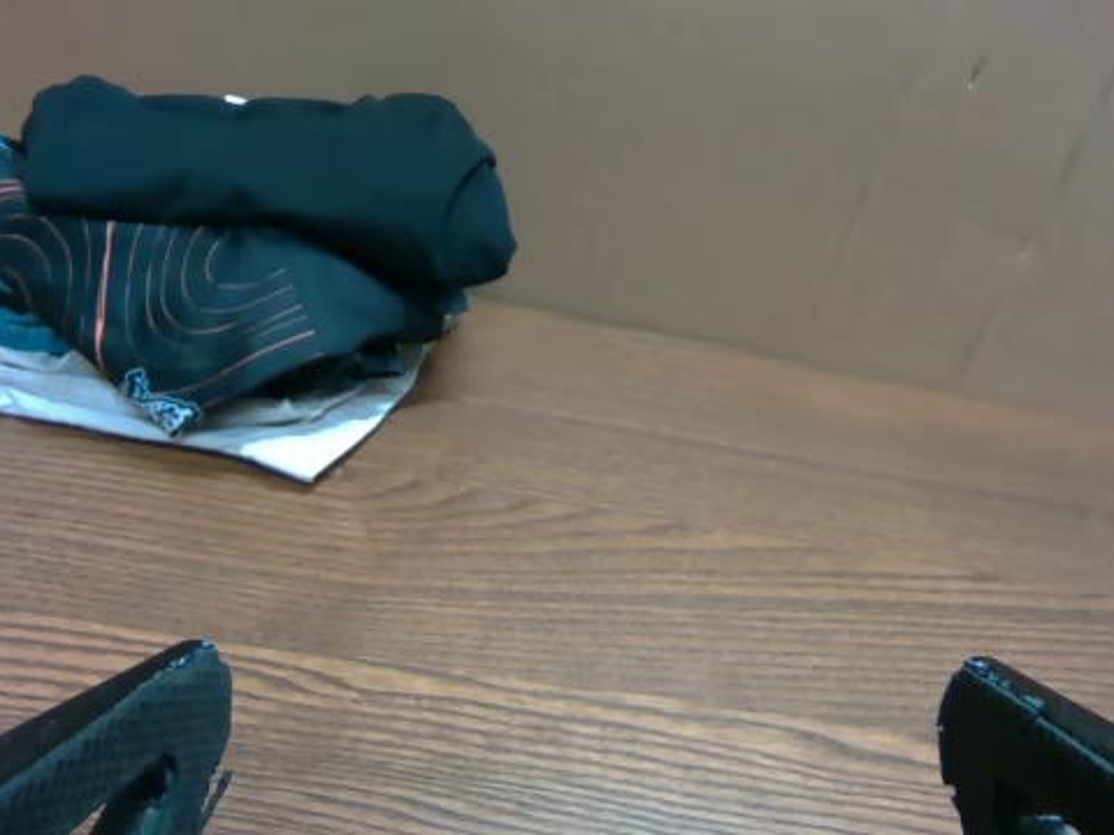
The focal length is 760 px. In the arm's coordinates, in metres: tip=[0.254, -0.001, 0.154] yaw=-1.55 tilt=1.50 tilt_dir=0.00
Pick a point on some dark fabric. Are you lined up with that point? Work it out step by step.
Dark fabric: pixel (365, 175)
Where the gripper would land if it went straight down: below the picture
Error right in the picture ≈ -0.108 m
Error up in the picture ≈ 0.322 m
Picture right, in the arm's axes = (cos(yaw), sin(yaw)) = (cos(-1.55), sin(-1.55)) = (0.021, -1.000)
Picture up, in the arm's axes = (-sin(yaw), cos(yaw)) = (1.000, 0.021)
Move = error right × picture right + error up × picture up = -0.108 × (0.021, -1.000) + 0.322 × (1.000, 0.021) = (0.320, 0.115) m
Target = tip + move = (0.254, -0.001) + (0.320, 0.115) = (0.574, 0.114) m
Distance to move = √(0.320² + 0.115²) = 0.340 m
Lined up (within 0.02 m)? 0.340 ≥ 0.02, so no
